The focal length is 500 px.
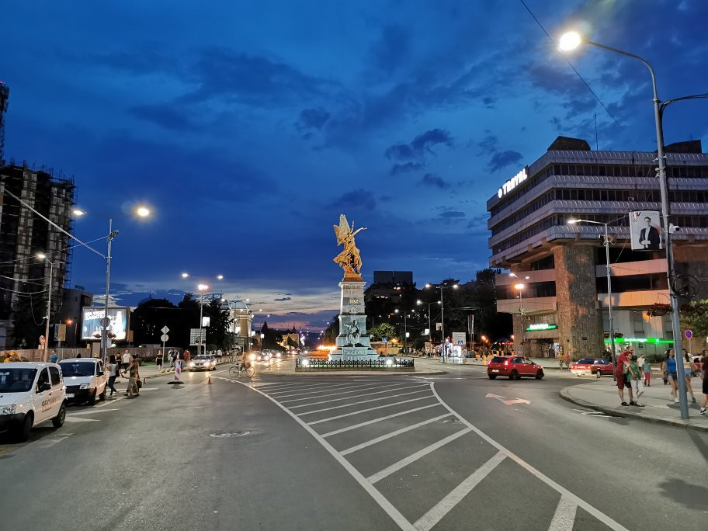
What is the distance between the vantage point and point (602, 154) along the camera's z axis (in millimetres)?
65500

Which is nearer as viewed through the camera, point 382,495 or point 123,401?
point 382,495

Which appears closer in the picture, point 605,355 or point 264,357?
point 605,355

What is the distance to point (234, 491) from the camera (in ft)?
22.5

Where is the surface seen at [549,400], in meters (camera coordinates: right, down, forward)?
(7.25, 5.03, 18.56)

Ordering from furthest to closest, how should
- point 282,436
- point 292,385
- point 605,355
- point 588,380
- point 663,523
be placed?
1. point 605,355
2. point 588,380
3. point 292,385
4. point 282,436
5. point 663,523

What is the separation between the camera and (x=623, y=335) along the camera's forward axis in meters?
64.0

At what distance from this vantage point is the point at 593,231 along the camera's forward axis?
63344 millimetres

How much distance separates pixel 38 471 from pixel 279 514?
482 cm

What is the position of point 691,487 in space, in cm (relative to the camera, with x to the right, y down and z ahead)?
(474, 313, 702)

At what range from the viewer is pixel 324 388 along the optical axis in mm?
23703

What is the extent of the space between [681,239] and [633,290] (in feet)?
28.6

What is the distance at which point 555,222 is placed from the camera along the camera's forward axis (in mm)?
64500

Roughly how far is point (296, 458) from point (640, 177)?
229 feet

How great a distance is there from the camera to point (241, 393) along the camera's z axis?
21.7 m

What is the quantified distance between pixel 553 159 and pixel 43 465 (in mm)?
67074

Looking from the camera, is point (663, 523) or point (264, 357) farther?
point (264, 357)

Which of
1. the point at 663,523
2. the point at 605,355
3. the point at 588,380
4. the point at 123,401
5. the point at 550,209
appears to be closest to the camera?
the point at 663,523

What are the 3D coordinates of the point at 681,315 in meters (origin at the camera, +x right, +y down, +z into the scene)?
(28.43, 4.34, 43.31)

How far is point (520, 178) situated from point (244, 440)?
7066 cm

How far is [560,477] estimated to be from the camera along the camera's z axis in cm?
750

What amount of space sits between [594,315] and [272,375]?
148 feet

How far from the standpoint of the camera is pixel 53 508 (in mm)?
6203
